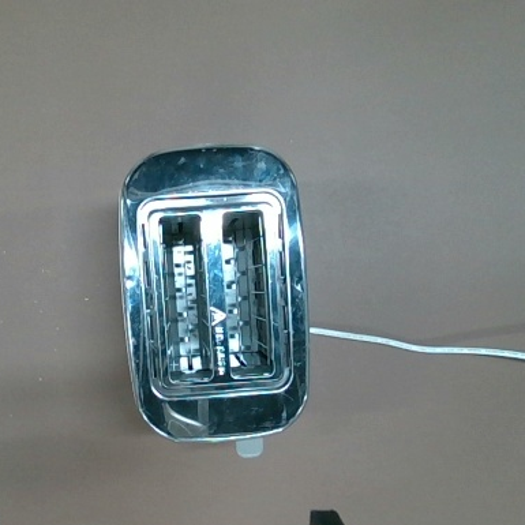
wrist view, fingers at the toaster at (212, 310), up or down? Shift up, then it points at the toaster at (212, 310).
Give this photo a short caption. Shiny toaster seen from above
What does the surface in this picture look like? It is a plain, smooth, greyish-brown surface.
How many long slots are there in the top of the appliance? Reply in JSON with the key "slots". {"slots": 2}
